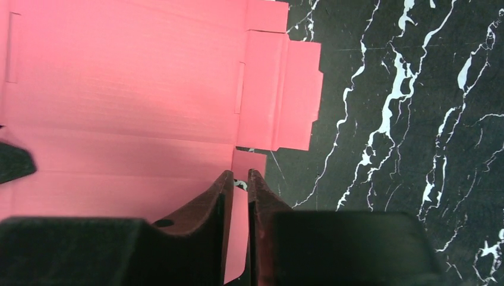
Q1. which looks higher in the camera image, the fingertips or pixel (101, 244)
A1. The fingertips.

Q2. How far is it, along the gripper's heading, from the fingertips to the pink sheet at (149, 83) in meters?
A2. Around 0.05 metres.

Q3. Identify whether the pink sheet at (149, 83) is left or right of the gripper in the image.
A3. Left.

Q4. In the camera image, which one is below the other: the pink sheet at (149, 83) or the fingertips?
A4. The fingertips.

